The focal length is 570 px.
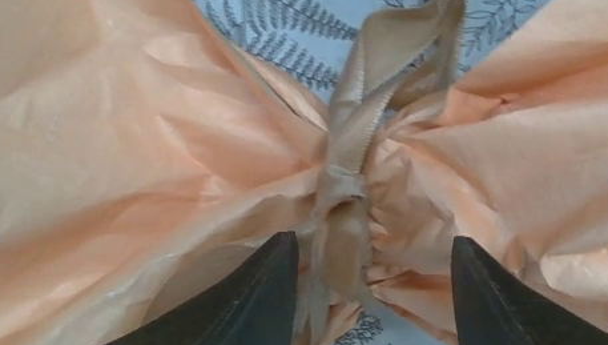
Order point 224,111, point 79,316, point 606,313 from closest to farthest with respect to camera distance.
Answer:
point 606,313 → point 79,316 → point 224,111

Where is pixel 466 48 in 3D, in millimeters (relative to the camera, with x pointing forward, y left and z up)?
(202, -59, 45)

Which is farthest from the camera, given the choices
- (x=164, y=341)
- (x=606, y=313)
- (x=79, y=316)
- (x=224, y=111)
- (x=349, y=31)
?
(x=349, y=31)

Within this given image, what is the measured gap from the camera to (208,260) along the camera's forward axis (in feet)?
0.53

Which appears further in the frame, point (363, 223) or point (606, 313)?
point (363, 223)

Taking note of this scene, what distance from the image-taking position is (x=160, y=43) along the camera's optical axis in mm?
182

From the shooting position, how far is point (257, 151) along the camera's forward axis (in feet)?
0.60

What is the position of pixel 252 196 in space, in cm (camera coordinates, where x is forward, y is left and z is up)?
(16.7, 1.4, -0.7)

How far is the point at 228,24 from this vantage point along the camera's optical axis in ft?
0.77

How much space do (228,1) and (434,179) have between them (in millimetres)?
125

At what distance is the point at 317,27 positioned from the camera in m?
0.22

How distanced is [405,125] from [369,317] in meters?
0.08

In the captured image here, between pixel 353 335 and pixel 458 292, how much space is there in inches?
3.67

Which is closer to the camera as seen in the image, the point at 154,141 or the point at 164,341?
the point at 164,341

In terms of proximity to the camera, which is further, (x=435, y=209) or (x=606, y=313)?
(x=435, y=209)

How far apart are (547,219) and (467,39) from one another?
3.34 inches

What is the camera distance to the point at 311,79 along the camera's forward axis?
0.22 m

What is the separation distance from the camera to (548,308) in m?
0.09

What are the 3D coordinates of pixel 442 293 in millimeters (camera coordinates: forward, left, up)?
(165, -41, -36)

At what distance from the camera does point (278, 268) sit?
4.73 inches

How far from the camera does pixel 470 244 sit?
13.1cm

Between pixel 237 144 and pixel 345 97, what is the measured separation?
0.04 meters

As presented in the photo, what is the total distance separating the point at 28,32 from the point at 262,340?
0.368ft
